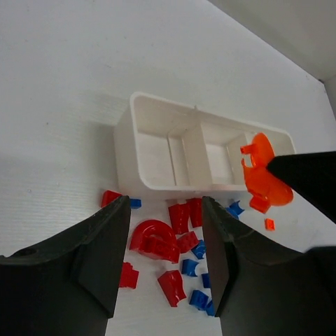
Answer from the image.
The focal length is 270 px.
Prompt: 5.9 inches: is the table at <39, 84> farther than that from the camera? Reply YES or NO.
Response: YES

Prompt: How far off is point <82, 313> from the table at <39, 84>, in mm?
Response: ~258 millimeters

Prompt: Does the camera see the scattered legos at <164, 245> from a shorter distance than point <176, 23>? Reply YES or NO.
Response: YES

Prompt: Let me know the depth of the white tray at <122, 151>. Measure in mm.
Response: ~274 millimeters

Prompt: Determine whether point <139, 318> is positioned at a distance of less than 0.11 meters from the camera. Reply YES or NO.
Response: NO

